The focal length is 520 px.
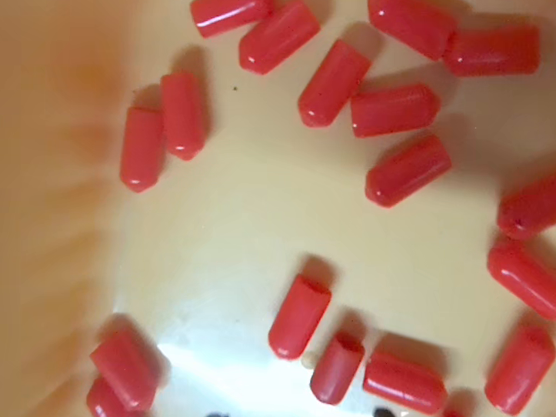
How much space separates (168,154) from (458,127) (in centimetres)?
8.8

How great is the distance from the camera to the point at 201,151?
0.161m

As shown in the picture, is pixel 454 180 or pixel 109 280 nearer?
pixel 454 180

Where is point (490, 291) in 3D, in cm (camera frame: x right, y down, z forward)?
(6.3, 2.2, 15.2)

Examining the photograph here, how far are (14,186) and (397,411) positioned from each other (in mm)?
125

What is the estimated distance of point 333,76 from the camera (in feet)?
0.467

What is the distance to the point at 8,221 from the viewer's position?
0.131 metres

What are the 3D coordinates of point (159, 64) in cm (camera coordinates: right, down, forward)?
(-3.6, -4.2, 15.6)

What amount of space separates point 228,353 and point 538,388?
0.311 ft

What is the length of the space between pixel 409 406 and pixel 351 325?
0.027m

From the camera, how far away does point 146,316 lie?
0.578 ft

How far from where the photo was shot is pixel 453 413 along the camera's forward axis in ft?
0.532

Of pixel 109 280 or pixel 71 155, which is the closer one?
pixel 71 155

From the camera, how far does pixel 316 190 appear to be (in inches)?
6.15

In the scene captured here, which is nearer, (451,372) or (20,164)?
(20,164)

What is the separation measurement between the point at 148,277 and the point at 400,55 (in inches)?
4.04

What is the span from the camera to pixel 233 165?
16.0cm

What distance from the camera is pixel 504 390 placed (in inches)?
6.00

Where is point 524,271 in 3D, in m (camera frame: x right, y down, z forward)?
(0.069, 0.016, 0.143)

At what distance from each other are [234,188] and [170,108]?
0.097 ft

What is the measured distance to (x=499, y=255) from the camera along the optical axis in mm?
145
